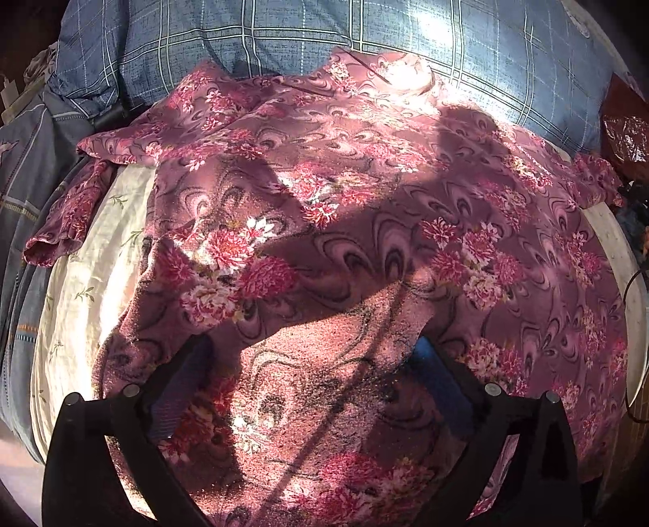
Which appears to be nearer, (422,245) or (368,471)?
(368,471)

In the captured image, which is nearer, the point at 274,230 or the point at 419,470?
the point at 419,470

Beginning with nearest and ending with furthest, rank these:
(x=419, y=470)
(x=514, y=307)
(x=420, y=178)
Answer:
(x=419, y=470) → (x=514, y=307) → (x=420, y=178)

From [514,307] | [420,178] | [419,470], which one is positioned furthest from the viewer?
[420,178]

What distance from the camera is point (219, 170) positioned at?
0.470ft

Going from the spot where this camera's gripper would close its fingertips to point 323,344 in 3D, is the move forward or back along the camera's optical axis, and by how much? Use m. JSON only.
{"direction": "back", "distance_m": 0.027}

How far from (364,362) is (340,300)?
30mm

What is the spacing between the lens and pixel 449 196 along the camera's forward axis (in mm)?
149

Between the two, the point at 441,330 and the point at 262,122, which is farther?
the point at 262,122

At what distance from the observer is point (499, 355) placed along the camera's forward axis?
0.323 feet

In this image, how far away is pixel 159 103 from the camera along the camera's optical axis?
0.679 feet

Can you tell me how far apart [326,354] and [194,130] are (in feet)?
0.669

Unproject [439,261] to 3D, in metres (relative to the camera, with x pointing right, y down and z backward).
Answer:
(0.066, -0.003, -0.122)

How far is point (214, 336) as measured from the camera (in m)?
0.105

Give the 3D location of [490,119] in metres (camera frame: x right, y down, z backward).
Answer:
(0.252, -0.213, -0.245)

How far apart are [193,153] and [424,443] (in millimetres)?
219

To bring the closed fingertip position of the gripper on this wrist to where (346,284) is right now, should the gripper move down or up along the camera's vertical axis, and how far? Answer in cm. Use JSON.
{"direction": "up", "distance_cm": 2.7}

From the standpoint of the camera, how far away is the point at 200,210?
0.433 feet

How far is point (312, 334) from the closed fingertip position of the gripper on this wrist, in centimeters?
2.6

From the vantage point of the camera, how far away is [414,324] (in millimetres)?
106

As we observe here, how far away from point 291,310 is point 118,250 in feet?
0.395

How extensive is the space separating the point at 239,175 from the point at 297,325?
3.88 inches

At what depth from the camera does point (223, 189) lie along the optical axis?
137 mm

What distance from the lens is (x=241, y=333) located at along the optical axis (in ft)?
0.347

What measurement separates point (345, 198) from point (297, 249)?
1.76 inches

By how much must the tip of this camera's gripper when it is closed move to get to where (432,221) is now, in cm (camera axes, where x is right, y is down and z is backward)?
(7.0, -6.2, -0.5)

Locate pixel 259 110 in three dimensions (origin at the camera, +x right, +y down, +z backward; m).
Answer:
(-0.052, -0.149, -0.200)
